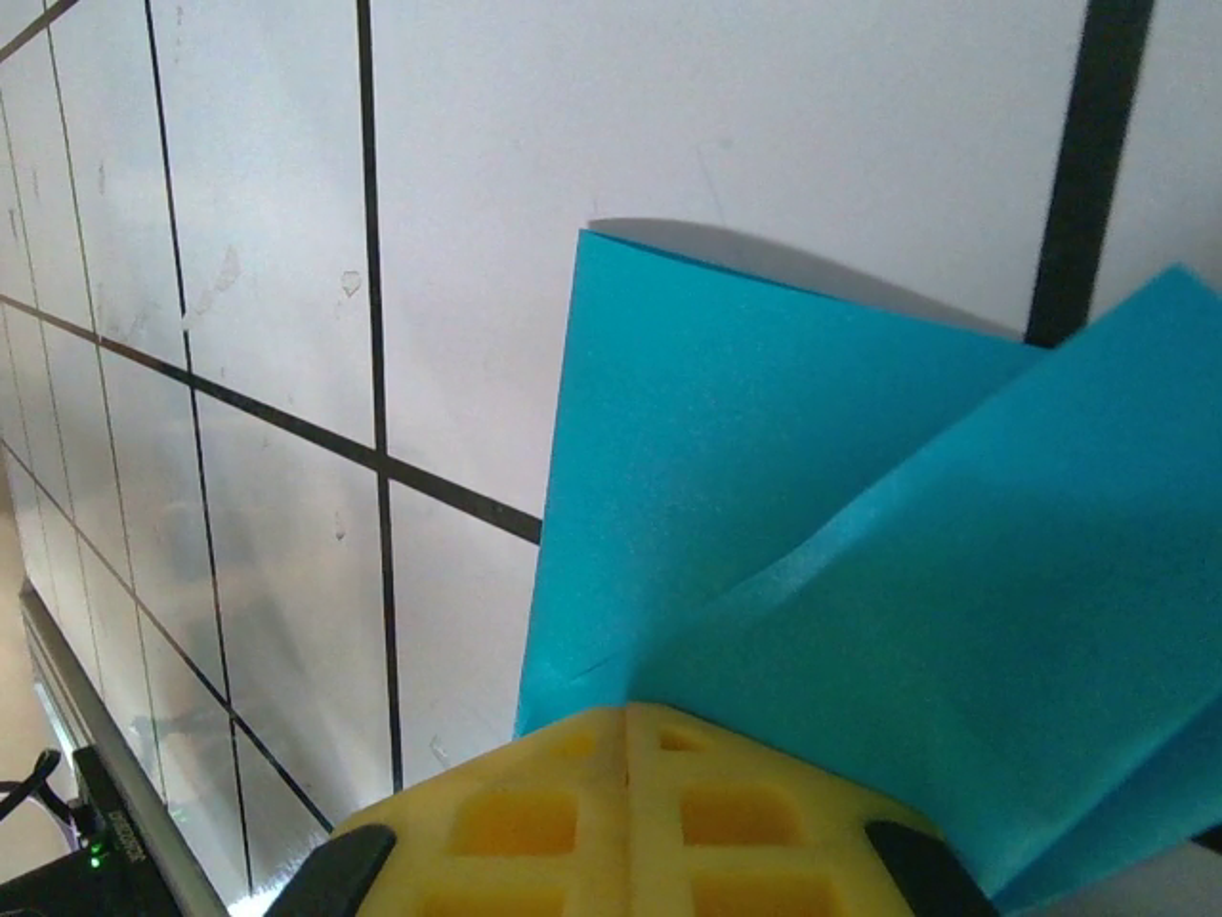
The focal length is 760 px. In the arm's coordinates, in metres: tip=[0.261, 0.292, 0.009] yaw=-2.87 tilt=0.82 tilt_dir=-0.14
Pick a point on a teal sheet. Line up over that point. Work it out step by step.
Teal sheet: pixel (913, 553)
Spot straight below the gripper: (643, 735)
Offset right in the picture: about 0.035 m
Offset up in the picture: about 0.032 m
Picture right, in the arm's axes = (cos(yaw), sin(yaw)) = (cos(-2.87), sin(-2.87)) = (-0.963, -0.268)
Picture up, in the arm's axes = (-sin(yaw), cos(yaw)) = (0.268, -0.963)
Move = offset right * picture right + offset up * picture up = 0.035 * (-0.963, -0.268) + 0.032 * (0.268, -0.963) = (-0.025, -0.040) m
New position = tip + move = (0.261, 0.292) + (-0.025, -0.040) = (0.236, 0.252) m
Distance to move = sqrt((-0.025)^2 + (-0.040)^2) = 0.047 m
Lined up before moving (within 0.02 m)? 0.047 >= 0.02, so no
